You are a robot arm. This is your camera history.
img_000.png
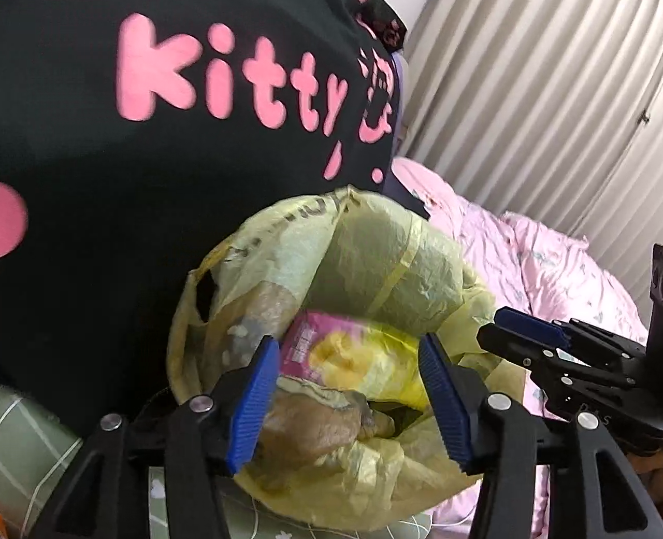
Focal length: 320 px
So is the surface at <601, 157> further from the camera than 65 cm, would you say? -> yes
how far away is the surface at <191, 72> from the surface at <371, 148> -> approximately 60.8 cm
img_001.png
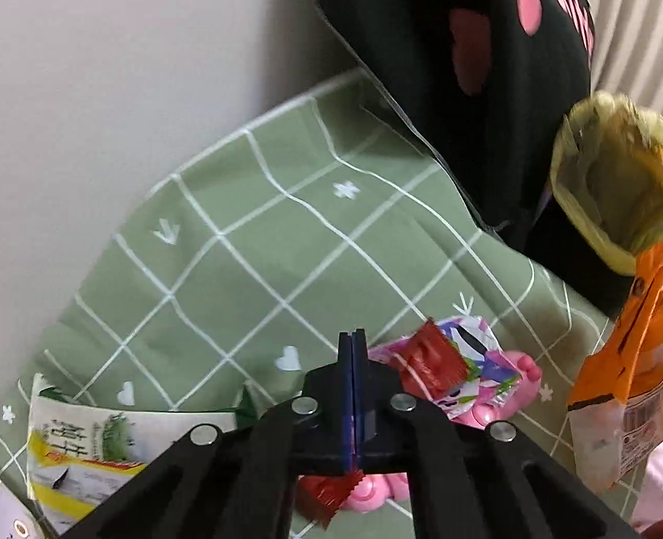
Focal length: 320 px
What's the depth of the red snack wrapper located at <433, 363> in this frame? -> approximately 13.9 cm
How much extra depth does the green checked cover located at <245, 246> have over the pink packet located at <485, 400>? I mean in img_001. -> approximately 3.0 cm
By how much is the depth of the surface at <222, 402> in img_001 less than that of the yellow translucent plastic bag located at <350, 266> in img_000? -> 8.6 cm
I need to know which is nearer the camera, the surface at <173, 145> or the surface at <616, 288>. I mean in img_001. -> the surface at <173, 145>
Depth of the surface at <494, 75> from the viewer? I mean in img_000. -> approximately 138.4 cm
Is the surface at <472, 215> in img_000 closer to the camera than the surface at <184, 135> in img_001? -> no
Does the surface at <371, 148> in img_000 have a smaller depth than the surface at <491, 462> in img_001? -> no
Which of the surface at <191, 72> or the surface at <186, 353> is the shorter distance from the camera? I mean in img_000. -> the surface at <191, 72>
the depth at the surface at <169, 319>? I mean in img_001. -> approximately 16.4 cm
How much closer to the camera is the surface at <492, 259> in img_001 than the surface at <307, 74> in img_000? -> 8.1 cm
